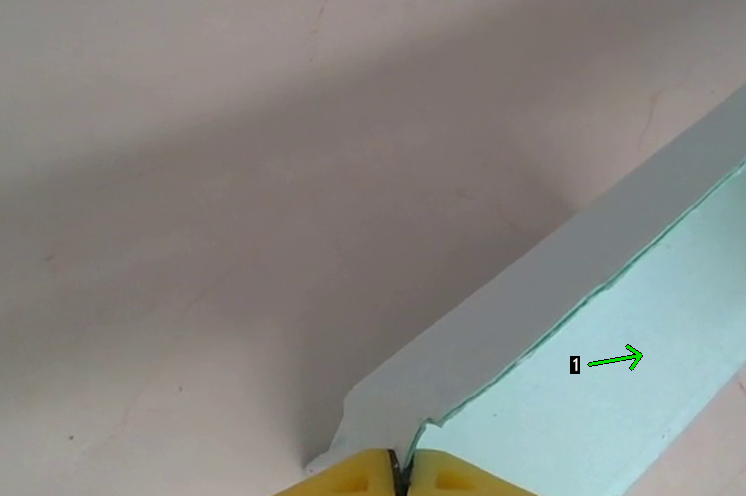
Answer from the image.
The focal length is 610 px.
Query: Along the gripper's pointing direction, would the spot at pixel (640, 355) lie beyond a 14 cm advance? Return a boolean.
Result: False
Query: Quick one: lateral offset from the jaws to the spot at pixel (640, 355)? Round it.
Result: Right: 6 cm
